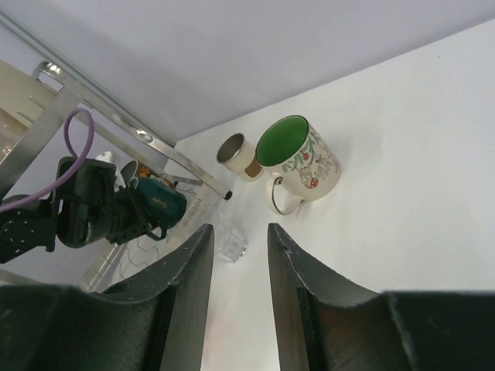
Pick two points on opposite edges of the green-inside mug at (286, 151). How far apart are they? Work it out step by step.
Real size ≈ 14.4 cm
Edge pixels: (272, 124), (312, 200)
Apparent size = √((312 - 272)² + (200 - 124)²) = 86 px
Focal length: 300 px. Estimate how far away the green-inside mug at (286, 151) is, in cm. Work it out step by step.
Depth = focal length · real size / apparent size = 300 · 14.4 / 86 = 50.2 cm
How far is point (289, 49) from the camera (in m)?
0.642
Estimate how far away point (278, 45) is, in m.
0.642
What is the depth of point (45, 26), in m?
0.764
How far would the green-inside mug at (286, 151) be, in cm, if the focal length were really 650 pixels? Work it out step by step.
Depth = focal length · real size / apparent size = 650 · 14.4 / 86 = 108.8 cm
